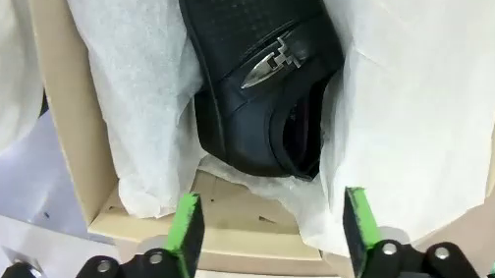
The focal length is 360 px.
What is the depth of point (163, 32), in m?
0.236
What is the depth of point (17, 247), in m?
2.142
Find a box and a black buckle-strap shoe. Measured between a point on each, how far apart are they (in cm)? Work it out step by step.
Box: at (251, 237), depth ~ 28.7 cm
Black buckle-strap shoe: at (260, 30), depth ~ 22.7 cm
Difference across the image ~ 16.3 cm
Depth difference = 28.7 - 22.7 = 6.0 cm
Distance = sqrt(difference across the image**2 + depth difference**2) = sqrt(16.3**2 + 6.0**2) = 17.4 cm
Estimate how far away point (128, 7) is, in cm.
22.9
